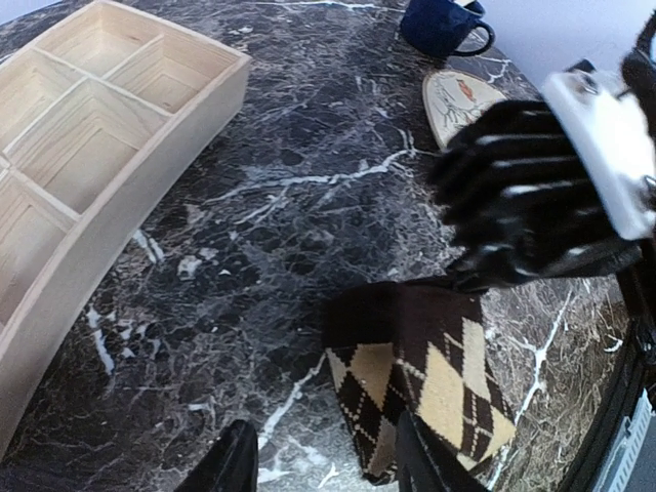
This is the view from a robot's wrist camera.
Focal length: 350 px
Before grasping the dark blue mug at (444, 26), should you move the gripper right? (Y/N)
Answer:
Y
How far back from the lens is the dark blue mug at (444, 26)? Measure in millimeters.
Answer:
Around 348 millimetres
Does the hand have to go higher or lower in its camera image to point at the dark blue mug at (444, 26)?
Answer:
Up
